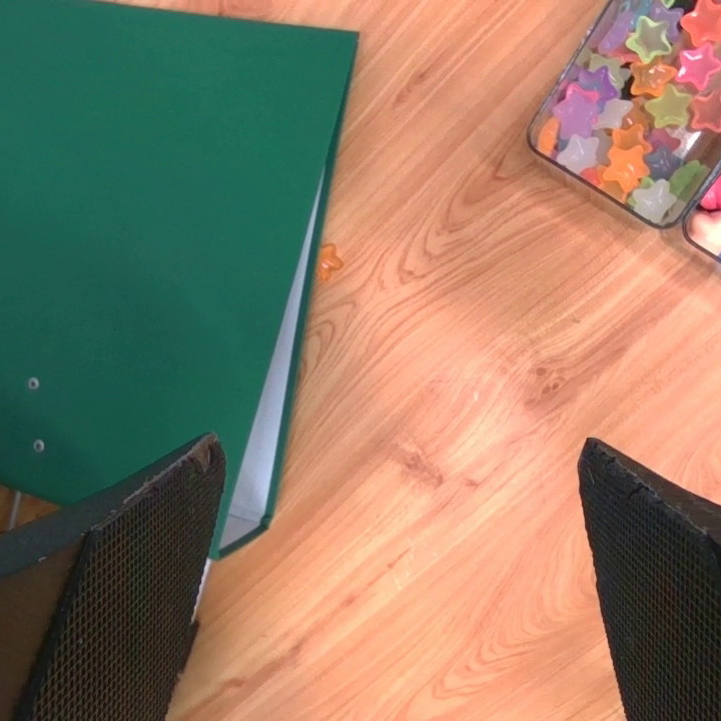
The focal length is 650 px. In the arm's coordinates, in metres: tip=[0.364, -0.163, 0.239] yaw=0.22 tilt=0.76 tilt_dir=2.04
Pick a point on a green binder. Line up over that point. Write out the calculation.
Green binder: pixel (55, 226)
Spot straight below the gripper: (495, 343)
Gap right in the picture ≈ -0.244 m
Gap up in the picture ≈ 0.064 m
Picture right, in the arm's axes = (cos(yaw), sin(yaw)) = (cos(0.22), sin(0.22)) = (0.976, 0.218)
Picture up, in the arm's axes = (-sin(yaw), cos(yaw)) = (-0.218, 0.976)
Move = gap right × picture right + gap up × picture up = -0.244 × (0.976, 0.218) + 0.064 × (-0.218, 0.976) = (-0.252, 0.009) m
New position = tip + move = (0.364, -0.163) + (-0.252, 0.009) = (0.112, -0.154) m
Distance to move = √((-0.252)² + 0.009²) = 0.252 m
Already lined up (within 0.02 m)? 0.252 ≥ 0.02, so no
